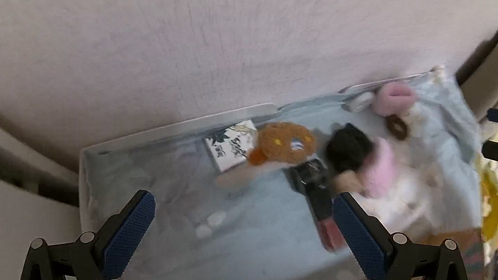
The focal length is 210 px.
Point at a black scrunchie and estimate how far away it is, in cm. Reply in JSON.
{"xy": [345, 146], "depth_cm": 23.6}
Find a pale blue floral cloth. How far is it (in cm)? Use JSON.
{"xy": [244, 249], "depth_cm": 22.4}
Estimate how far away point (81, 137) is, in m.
0.221
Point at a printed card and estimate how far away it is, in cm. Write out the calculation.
Location: (229, 148)
Edges: (226, 127), (242, 163)
Size in pixels = sqrt((242 - 226)^2 + (163 - 127)^2) = 39 px
Real size ≈ 5.2 cm
Distance = focal length * real size / size in pixels = 210 * 5.2 / 39 = 28.0 cm
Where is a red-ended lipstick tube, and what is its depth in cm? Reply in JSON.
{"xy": [320, 205], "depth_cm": 22.8}
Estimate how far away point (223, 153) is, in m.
0.270
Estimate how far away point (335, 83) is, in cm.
26.8
